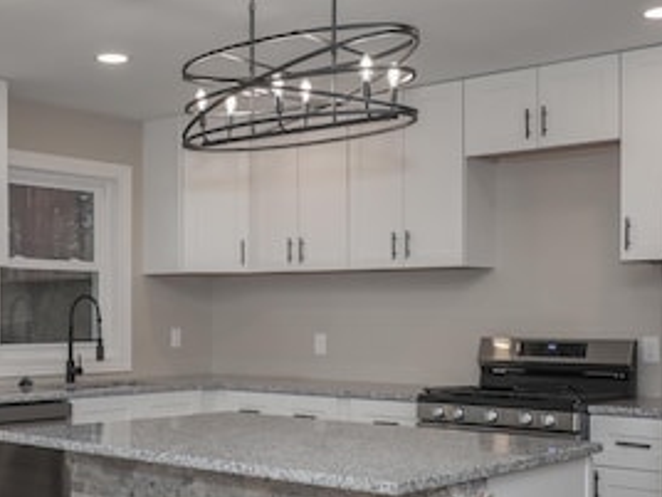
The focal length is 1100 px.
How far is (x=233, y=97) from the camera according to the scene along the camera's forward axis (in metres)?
3.24

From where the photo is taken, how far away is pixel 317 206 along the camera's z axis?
5.75m

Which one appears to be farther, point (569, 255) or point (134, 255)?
point (134, 255)

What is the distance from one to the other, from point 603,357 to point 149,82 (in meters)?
2.46

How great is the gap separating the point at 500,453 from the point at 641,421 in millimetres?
1664

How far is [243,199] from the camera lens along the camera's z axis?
19.9 ft

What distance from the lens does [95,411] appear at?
512 centimetres

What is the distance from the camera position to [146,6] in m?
3.97

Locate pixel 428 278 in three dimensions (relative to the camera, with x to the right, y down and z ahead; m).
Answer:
(0.50, 0.15, 5.72)

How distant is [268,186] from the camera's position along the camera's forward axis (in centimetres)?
597

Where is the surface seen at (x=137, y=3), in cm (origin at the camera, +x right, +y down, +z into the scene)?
(-71, -89, 393)

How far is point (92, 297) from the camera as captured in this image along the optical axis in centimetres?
597

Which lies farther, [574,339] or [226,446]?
[574,339]

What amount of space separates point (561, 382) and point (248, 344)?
2.15 metres

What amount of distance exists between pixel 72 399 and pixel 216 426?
173 cm

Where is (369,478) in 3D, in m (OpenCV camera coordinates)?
(0.08, 0.52, 2.48)

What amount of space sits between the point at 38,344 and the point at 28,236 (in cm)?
59

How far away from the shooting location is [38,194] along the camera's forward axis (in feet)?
19.0

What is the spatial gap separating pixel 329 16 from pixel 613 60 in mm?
1361

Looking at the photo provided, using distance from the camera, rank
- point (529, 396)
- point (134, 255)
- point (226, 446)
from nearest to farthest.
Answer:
point (226, 446)
point (529, 396)
point (134, 255)

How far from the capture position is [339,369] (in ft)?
19.9

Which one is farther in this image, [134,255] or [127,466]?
[134,255]

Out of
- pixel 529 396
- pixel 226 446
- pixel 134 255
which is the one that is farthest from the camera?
pixel 134 255
